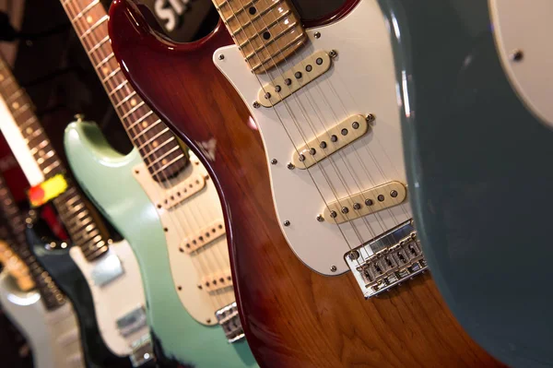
Based on the photo, the length of the cream single-coil pickup at pixel 366,203 is estimated at 7.4 centimetres.
Depth-wise, of the white pickguard at pixel 183,229 and the cream single-coil pickup at pixel 366,203, the nearer is the cream single-coil pickup.
The middle pickup at pixel 330,141 is at a depth of 61.3 centimetres.
